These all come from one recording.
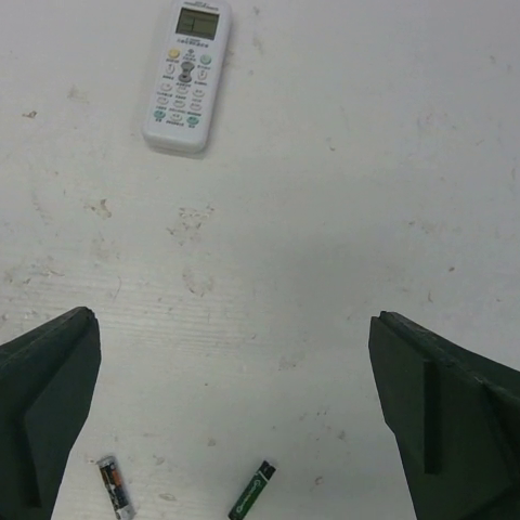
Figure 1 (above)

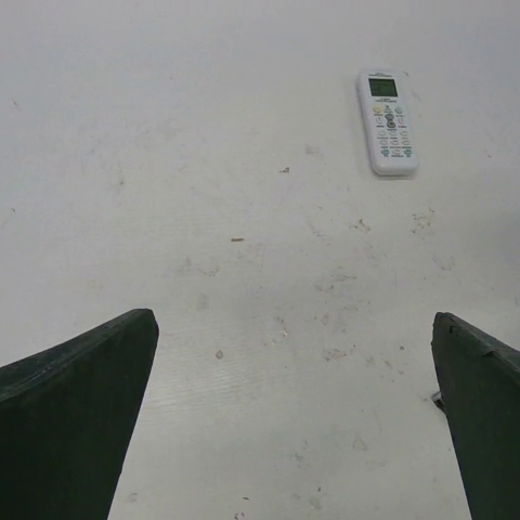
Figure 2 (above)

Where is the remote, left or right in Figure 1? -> left
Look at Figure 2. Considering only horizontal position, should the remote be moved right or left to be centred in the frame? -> left
